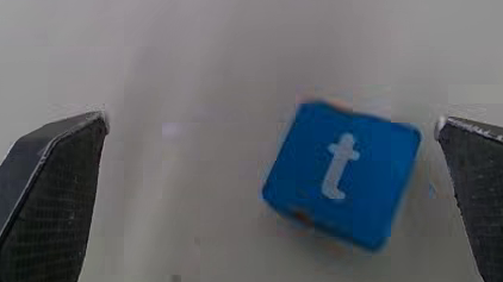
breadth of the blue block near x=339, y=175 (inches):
1
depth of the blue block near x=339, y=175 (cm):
11
